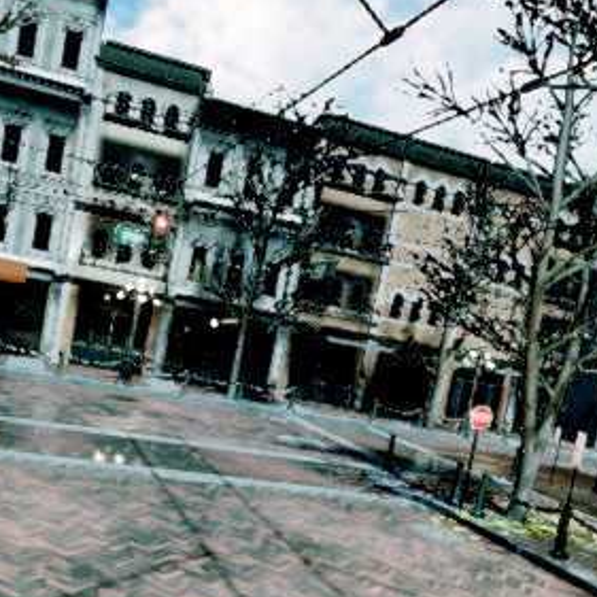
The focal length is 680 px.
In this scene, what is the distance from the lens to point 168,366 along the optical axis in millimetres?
26603

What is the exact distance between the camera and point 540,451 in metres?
13.1

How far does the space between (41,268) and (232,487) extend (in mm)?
16644

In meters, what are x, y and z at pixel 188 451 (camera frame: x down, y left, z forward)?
(3.23, 2.34, 13.82)

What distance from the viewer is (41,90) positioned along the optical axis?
992 inches

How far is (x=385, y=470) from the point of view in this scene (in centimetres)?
1624

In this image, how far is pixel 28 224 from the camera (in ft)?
82.8

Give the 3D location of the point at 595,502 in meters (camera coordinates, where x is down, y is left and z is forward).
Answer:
(5.10, -7.22, 17.18)

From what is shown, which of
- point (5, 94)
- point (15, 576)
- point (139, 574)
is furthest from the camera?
point (5, 94)

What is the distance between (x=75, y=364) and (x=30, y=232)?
527cm

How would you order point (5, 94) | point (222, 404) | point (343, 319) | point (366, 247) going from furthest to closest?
point (366, 247) > point (343, 319) > point (5, 94) > point (222, 404)

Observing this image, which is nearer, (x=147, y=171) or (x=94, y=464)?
(x=94, y=464)

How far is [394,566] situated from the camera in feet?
29.3

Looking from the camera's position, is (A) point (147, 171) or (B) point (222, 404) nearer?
(B) point (222, 404)

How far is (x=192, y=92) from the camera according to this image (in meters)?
27.6

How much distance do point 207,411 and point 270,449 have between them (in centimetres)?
521

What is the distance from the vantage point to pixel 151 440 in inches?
558

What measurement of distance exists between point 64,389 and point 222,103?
13371 millimetres

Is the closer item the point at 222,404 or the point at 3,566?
the point at 3,566

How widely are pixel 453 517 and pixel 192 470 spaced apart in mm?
4883

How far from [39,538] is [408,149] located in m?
26.6

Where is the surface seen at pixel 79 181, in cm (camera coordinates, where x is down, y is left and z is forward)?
(-437, 843, 2586)

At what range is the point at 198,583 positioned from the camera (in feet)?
22.5
